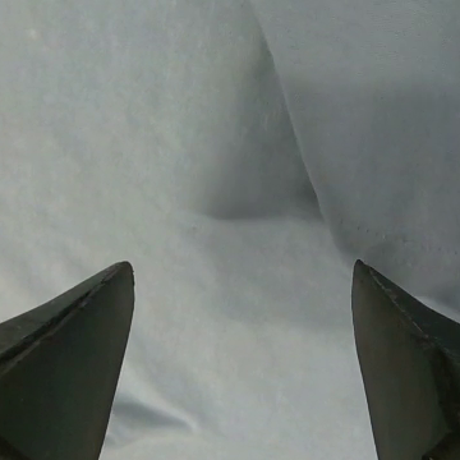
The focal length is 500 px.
Input: What's the distance from the claw tips to the cloth at (203, 96)?
Options: 10.9 cm | 5.5 cm
Output: 5.5 cm
